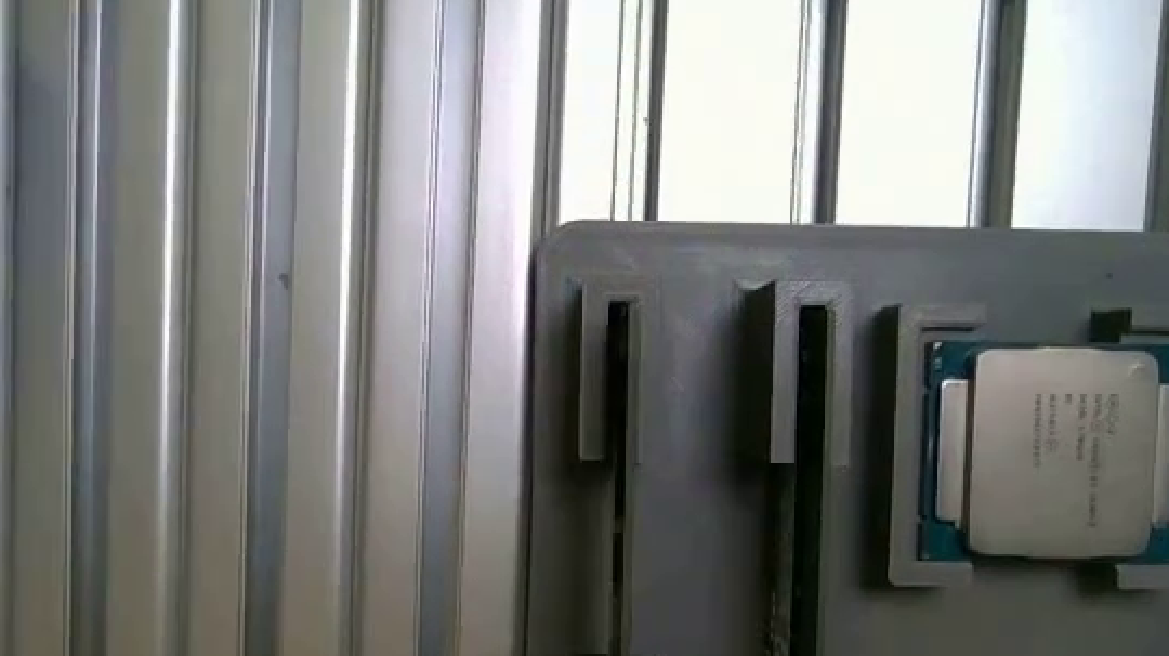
1. the silver CPU chip at <1064, 418>, width
[centimetres]
3.7 centimeters.
2. If I'm looking through this camera, how far away is the silver CPU chip at <1064, 418>? [centimetres]
16.7 centimeters.
